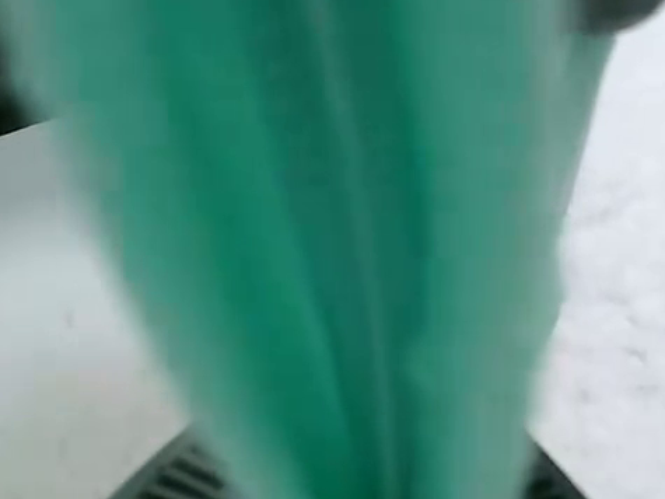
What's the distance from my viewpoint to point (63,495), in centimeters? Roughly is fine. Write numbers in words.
twenty-four centimetres
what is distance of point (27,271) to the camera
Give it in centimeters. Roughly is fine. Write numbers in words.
thirty-three centimetres
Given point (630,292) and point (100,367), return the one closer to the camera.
point (630,292)
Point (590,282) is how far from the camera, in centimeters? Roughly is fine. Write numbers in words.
twenty-five centimetres
